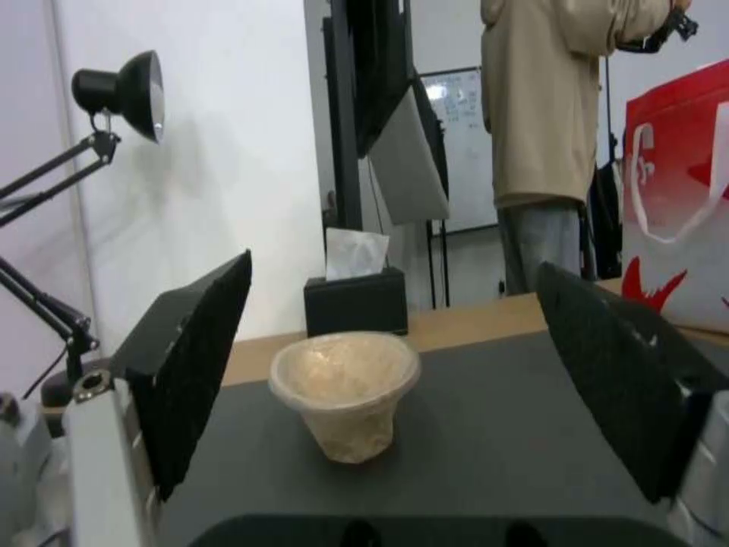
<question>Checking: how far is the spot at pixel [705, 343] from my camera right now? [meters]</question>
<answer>Depth: 0.498m.</answer>
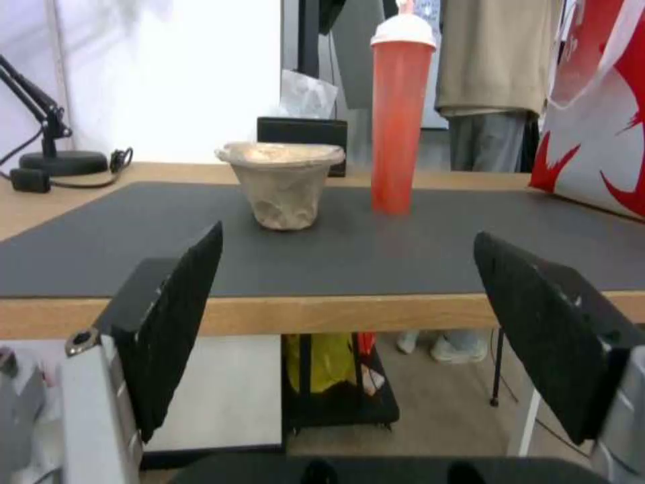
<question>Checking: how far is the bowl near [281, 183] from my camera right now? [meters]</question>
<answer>Depth: 0.336m.</answer>
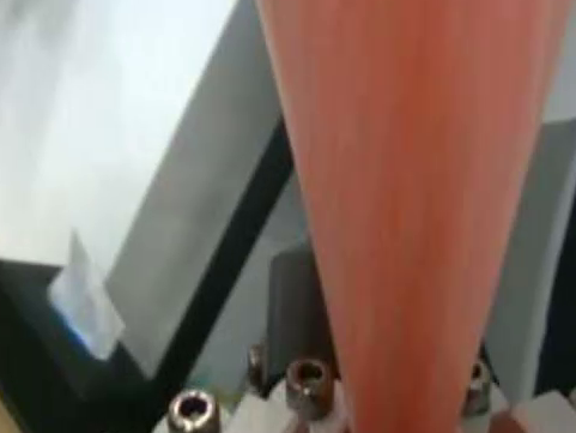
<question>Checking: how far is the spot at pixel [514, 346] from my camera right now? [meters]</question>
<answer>Depth: 1.586m.</answer>
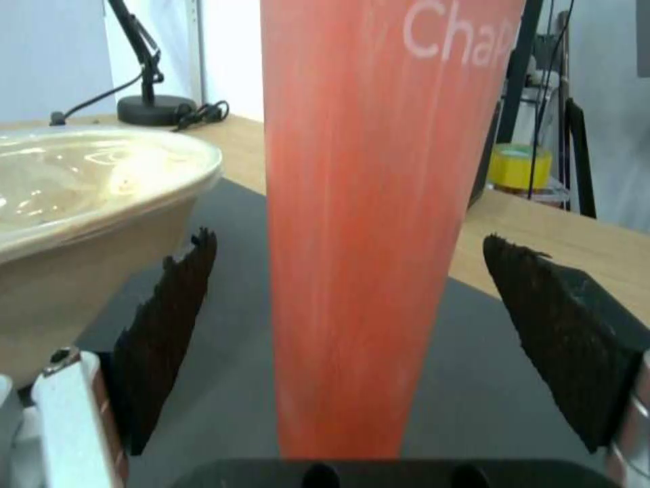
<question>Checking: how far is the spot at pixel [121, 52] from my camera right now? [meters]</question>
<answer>Depth: 0.961m.</answer>
